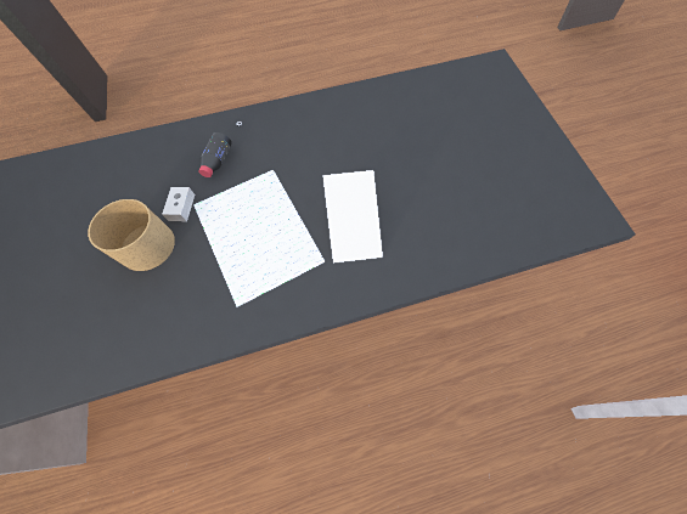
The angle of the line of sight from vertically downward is 25 deg.
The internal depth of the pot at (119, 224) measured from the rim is 10 cm.
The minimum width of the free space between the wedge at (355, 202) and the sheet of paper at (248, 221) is 2 cm.
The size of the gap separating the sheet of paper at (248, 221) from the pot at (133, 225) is 7 cm.
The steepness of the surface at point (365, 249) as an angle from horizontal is 31 deg.
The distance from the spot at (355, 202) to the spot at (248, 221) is 27 cm.
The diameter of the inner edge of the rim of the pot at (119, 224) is 12 cm.
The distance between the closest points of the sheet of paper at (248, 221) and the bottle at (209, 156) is 5 cm.
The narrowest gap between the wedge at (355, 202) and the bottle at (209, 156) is 29 cm.
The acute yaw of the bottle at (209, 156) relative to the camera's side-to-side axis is 76 deg.
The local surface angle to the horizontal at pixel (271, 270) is 0 deg.
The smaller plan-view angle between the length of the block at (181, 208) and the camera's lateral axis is 86 deg.
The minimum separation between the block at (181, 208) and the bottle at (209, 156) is 5 cm.
